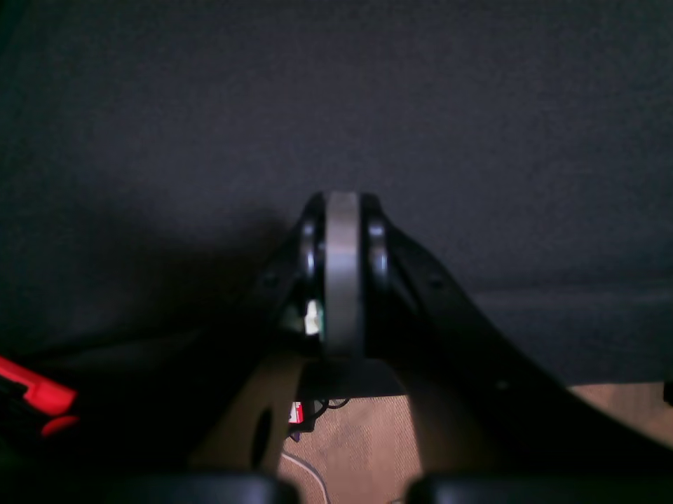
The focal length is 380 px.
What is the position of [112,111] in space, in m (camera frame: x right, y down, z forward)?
(-0.103, -0.065, 0.180)

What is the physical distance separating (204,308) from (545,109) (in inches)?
7.51

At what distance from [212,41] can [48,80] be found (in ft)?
0.254

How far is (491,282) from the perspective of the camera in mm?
191

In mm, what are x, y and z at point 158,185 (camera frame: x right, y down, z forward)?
(-85, -32, 186)

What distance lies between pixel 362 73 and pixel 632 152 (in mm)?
135

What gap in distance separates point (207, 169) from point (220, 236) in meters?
0.032

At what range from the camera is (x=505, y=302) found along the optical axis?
0.630 ft

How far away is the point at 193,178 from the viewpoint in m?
0.185

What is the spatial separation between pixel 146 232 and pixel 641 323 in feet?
0.836

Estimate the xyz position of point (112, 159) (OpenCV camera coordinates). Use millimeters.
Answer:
(-105, -43, 184)

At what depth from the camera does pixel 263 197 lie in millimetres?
186

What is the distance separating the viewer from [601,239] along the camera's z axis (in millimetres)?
186

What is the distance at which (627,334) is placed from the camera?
194 mm

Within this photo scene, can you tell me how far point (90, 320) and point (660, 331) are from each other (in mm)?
294

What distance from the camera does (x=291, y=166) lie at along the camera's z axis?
0.601 feet

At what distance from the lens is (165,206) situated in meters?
0.187

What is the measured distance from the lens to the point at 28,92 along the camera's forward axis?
0.179 metres
